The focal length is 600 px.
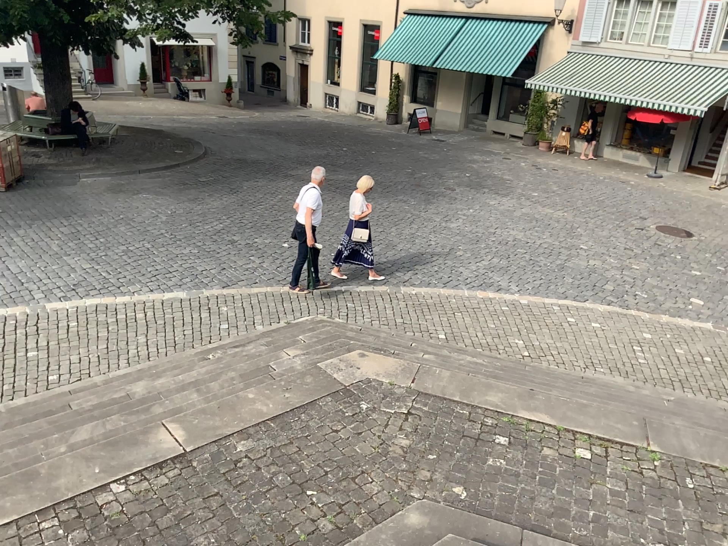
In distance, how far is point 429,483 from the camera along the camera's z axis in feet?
11.0

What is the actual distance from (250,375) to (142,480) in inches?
52.0

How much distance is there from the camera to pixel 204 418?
3.86 m

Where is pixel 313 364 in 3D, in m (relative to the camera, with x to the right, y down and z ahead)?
(-0.34, 0.69, 4.58)

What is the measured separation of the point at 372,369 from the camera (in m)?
4.47

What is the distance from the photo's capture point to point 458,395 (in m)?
4.22

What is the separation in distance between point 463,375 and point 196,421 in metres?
1.93

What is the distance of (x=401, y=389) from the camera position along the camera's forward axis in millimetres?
4238

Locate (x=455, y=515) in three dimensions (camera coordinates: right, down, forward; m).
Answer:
(0.48, 1.19, 2.99)

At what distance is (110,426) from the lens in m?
3.88

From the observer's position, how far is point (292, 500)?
10.4 ft

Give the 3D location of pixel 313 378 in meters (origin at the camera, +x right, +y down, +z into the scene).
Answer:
(-0.33, 0.76, 4.37)

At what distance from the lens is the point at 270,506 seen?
10.2 ft

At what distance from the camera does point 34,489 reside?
3.14 m
